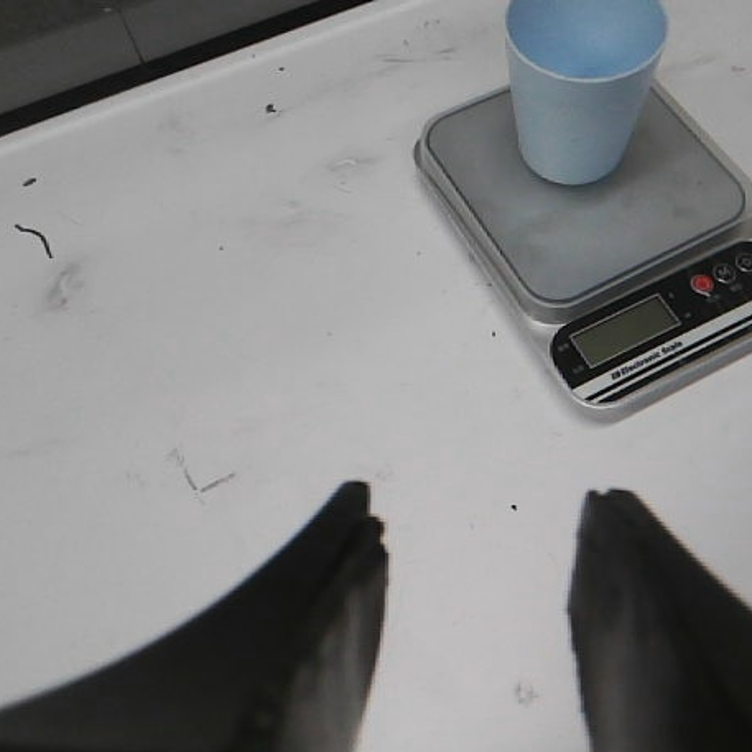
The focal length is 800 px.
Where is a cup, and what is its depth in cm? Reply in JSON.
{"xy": [581, 56], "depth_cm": 40.1}
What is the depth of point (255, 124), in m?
0.504
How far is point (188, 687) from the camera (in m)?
0.068
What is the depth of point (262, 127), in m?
0.503
